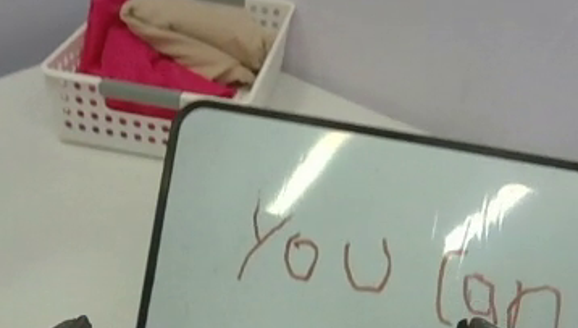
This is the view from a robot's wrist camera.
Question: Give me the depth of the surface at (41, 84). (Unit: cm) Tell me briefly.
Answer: In this image, the depth of the surface at (41, 84) is roughly 83.0 cm.

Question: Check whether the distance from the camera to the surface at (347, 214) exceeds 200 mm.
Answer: yes

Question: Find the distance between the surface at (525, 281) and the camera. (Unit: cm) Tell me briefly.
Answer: Along the camera's viewing axis, the surface at (525, 281) is 38.5 cm out.

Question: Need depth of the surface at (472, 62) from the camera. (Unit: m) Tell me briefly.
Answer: Looking through the camera, the surface at (472, 62) is about 0.775 m away.

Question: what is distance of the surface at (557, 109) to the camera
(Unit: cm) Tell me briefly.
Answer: The estimated depth of the surface at (557, 109) from the camera is 73.4 cm.

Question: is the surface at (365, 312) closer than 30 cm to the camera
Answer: no

